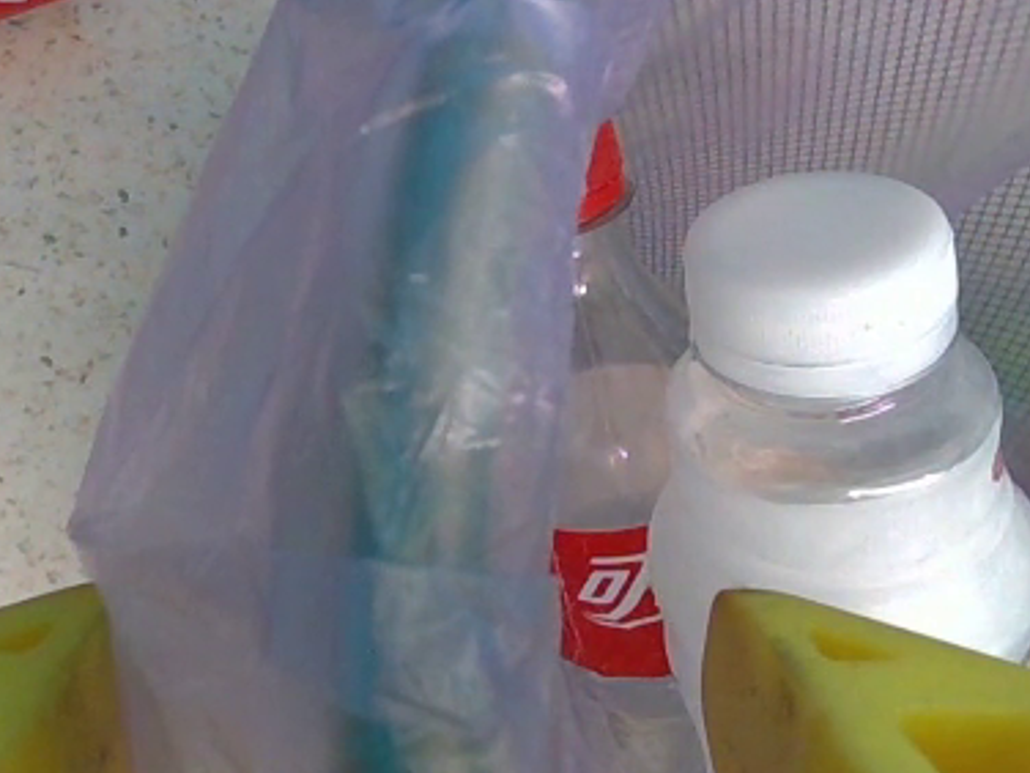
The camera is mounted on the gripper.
Prompt: Dragging the white-capped bottle at (834, 412) to the right in the image: toward the centre or away from the centre?
Response: Away from the centre.

Prompt: Of the two upright gridlines in a rule-of-thirds overlay, which one, left or right, is more distant from the white cap at (823, 275)?
Response: Left.

